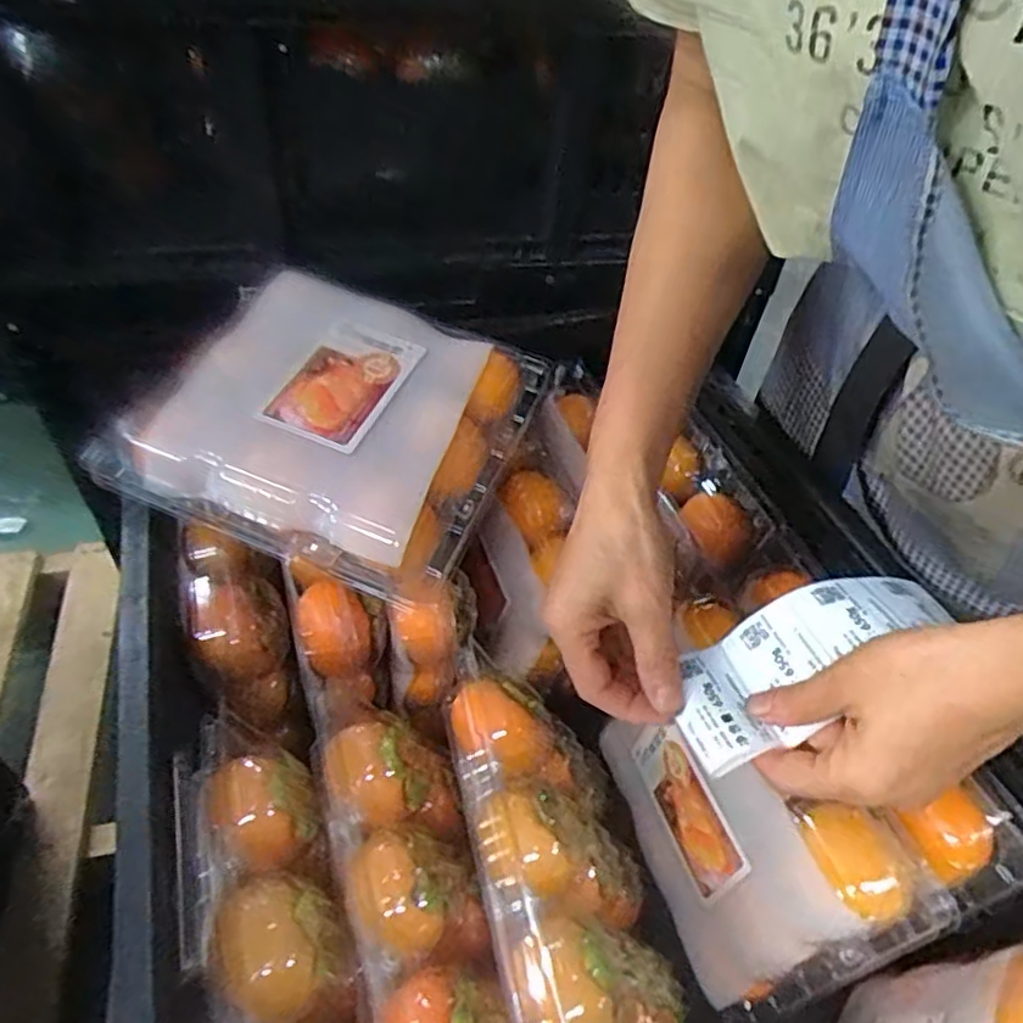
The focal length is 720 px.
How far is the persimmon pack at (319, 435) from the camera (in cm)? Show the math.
Opposite edges: (108, 422), (457, 560)
Real size ≈ 21.8 cm
Size in pixels = √((457 − 108)² + (560 − 422)²) = 375 px
Depth = focal length × real size / size in pixels = 720 × 21.8 / 375 = 41.9 cm
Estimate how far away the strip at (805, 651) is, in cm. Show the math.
Opposite edges: (685, 742), (924, 588)
Real size ≈ 13.9 cm
Size in pixels = √((924 − 685)² + (742 − 588)²) = 284 px
Depth = focal length × real size / size in pixels = 720 × 13.9 / 284 = 35.2 cm
